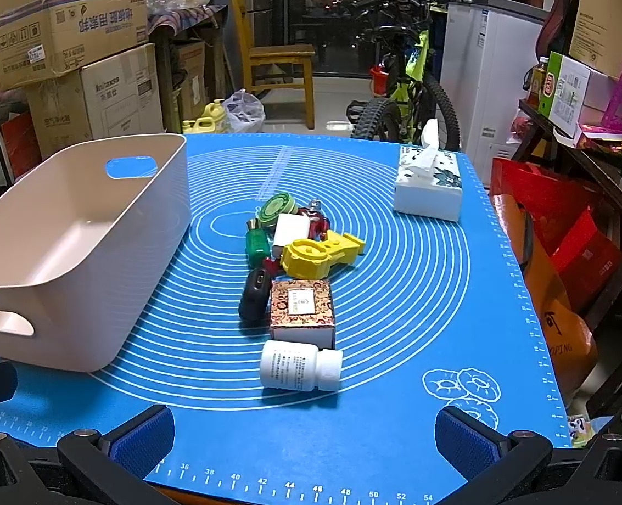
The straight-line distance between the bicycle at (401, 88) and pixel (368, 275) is 89 cm.
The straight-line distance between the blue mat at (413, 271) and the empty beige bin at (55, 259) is 45 cm.
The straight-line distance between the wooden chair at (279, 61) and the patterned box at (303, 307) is 193 cm.
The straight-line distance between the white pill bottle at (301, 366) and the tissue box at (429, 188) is 32 cm.
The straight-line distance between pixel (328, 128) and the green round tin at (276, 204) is 177 cm.
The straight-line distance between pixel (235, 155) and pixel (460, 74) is 131 cm.
